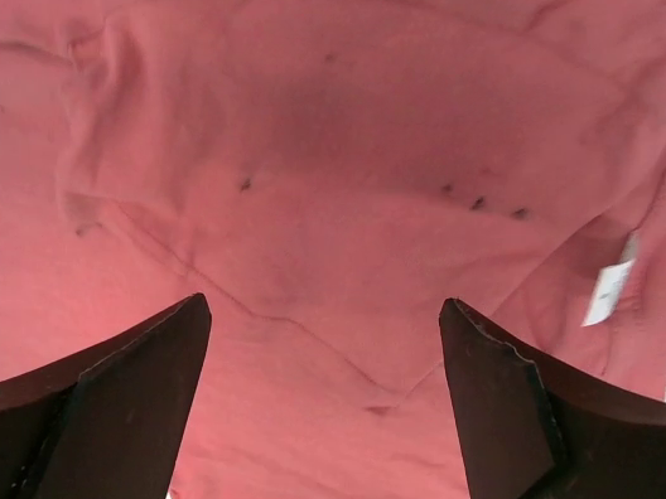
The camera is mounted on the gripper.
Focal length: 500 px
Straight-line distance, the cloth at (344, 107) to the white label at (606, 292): 12 cm.
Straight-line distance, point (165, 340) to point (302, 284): 11 cm.
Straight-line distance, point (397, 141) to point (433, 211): 3 cm.
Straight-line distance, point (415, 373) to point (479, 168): 11 cm.
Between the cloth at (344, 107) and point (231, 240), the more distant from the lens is point (231, 240).
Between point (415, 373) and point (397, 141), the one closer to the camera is point (397, 141).
